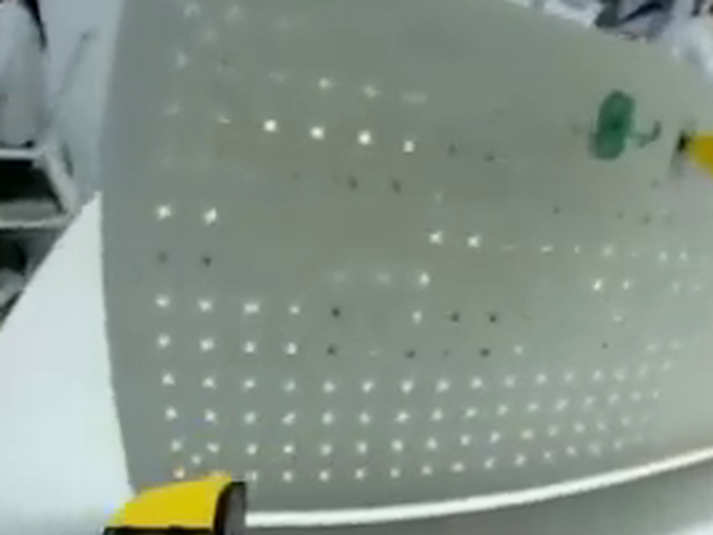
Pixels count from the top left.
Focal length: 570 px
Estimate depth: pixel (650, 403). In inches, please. Approximately 17.1in
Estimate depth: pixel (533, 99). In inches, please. Approximately 12.0in
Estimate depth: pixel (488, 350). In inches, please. Approximately 14.6in
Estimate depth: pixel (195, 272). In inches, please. Approximately 12.2in
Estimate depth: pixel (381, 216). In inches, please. Approximately 12.5in
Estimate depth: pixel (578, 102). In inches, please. Approximately 12.2in
